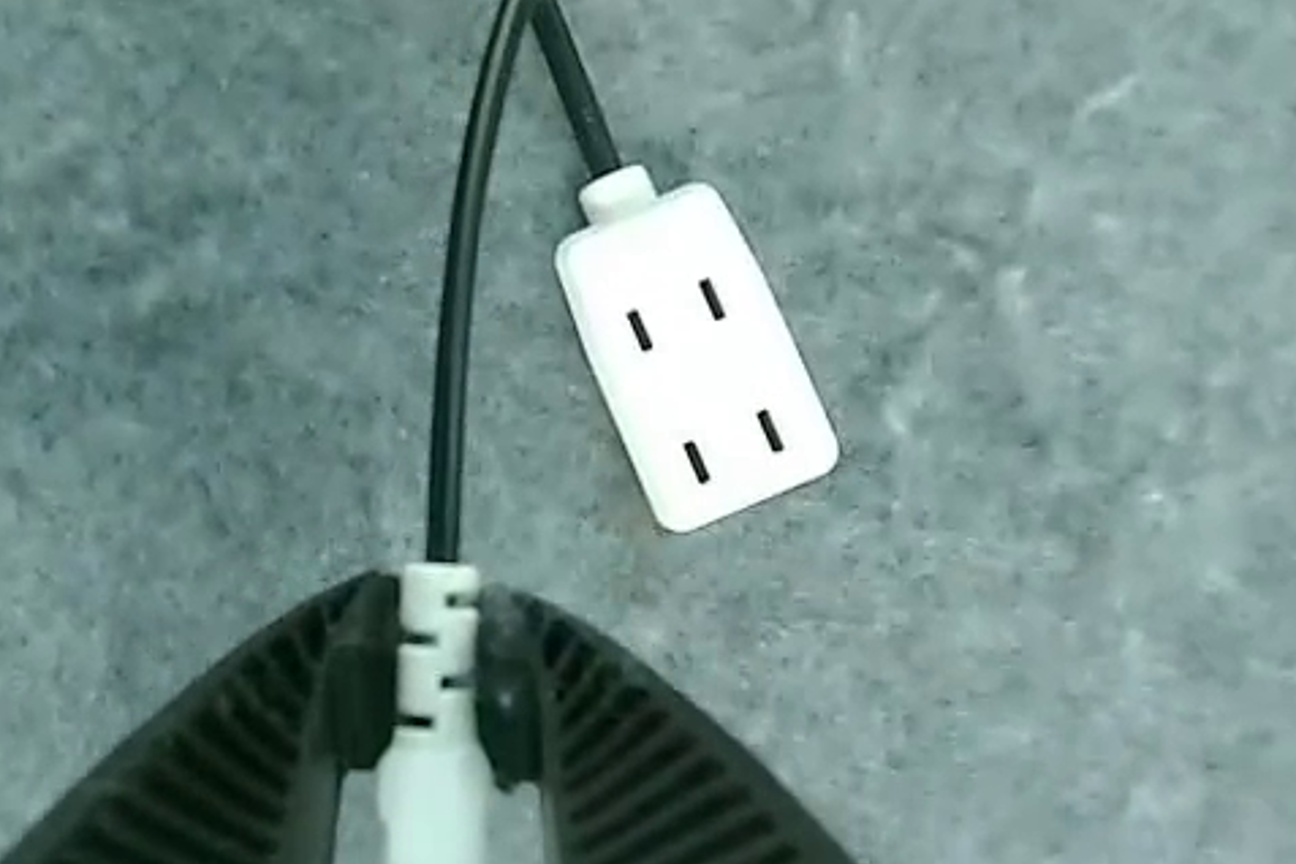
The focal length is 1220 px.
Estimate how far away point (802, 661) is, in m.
0.199
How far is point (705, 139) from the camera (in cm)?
20.6
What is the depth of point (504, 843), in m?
0.197
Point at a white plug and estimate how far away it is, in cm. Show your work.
Location: (691, 346)
Endpoints: (613, 175), (756, 501)
Size in pixels = √((756 − 613)² + (501 − 175)²) = 356 px
Physical size ≈ 5.6 cm
Distance = focal length × physical size ÷ size in pixels = 1220 × 5.6 ÷ 356 = 19.2 cm
